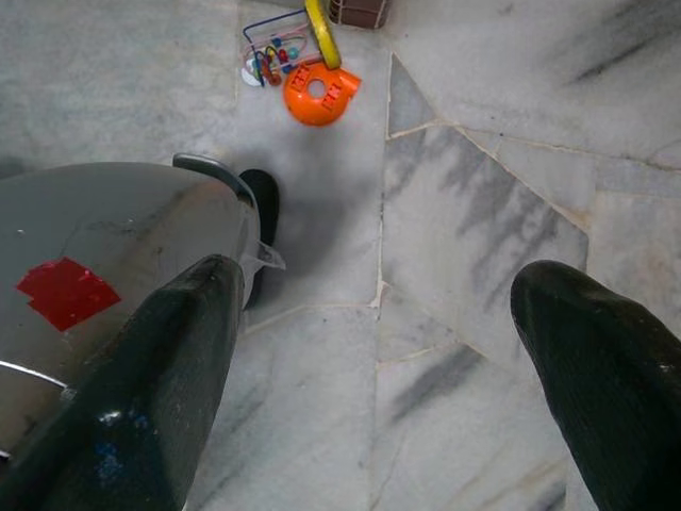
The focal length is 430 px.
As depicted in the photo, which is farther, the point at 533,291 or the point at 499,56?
the point at 499,56

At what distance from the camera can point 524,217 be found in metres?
0.641

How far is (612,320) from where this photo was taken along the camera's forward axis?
0.069 metres

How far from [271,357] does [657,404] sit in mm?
621

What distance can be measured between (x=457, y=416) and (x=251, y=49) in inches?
24.60

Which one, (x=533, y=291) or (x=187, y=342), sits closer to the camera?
(x=187, y=342)

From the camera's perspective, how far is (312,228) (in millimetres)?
624

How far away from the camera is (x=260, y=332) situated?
0.641m

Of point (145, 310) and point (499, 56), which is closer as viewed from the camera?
point (145, 310)

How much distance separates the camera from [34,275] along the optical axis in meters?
0.105

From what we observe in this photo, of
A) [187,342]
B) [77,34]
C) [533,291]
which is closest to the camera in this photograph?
[187,342]

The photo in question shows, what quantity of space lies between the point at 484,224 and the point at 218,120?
1.347ft

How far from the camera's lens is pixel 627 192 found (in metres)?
0.642

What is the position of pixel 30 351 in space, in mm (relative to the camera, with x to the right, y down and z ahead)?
(-66, 22, 92)

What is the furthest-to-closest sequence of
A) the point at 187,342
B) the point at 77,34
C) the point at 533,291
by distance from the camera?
the point at 77,34
the point at 533,291
the point at 187,342

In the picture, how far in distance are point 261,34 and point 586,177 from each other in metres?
0.511

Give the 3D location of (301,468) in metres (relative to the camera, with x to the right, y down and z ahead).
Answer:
(-0.056, 0.344, 0.676)

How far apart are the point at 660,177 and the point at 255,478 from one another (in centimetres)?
77.4

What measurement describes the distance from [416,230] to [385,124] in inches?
6.26

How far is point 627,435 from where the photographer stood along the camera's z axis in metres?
0.064

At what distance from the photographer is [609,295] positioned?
76 millimetres

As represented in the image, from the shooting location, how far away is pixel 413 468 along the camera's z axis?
68.9cm

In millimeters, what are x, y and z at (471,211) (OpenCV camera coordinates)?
(199, -58, 636)
